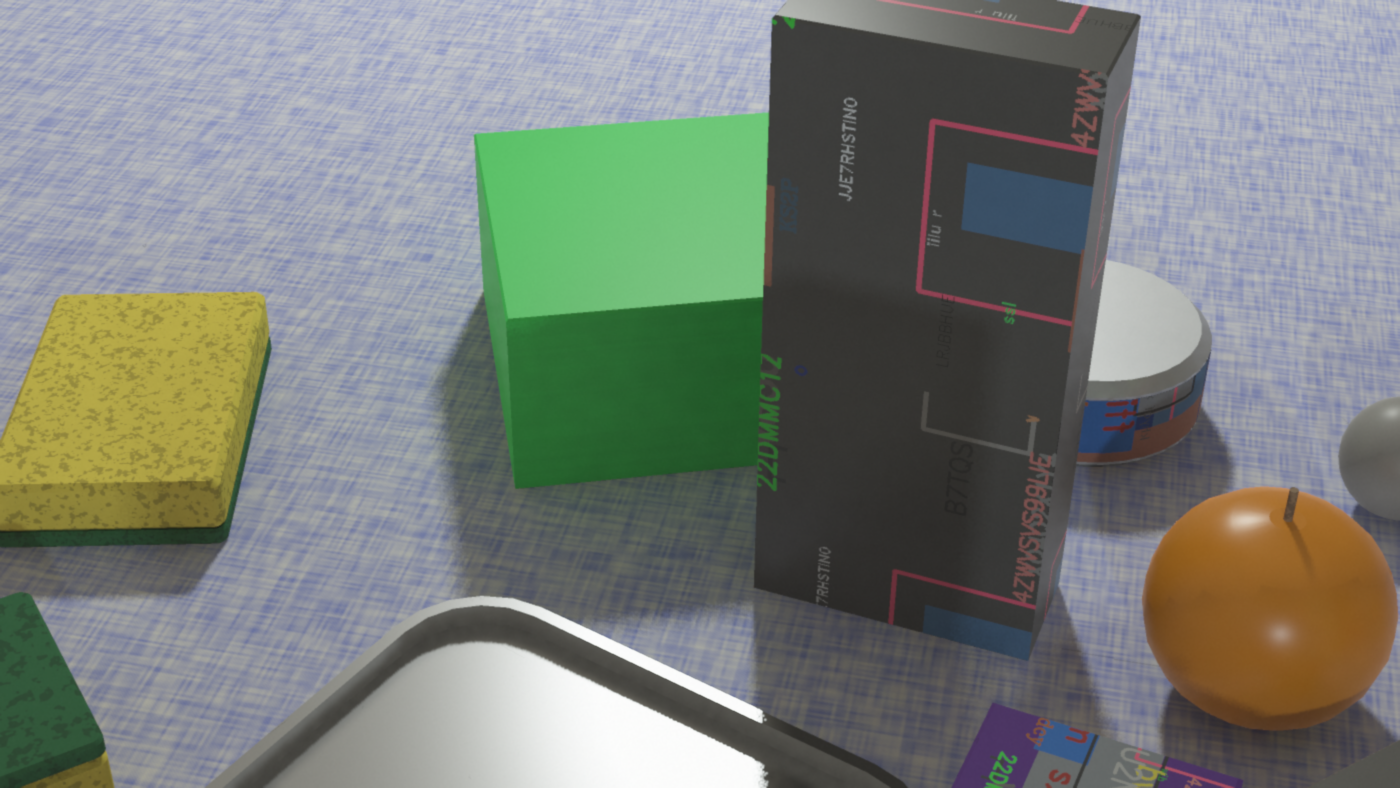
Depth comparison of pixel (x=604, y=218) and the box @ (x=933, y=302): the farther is pixel (x=604, y=218).
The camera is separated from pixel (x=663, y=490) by 0.67 metres.
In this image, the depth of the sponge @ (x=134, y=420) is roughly 0.66 metres.
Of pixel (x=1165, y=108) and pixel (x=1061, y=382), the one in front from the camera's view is pixel (x=1061, y=382).
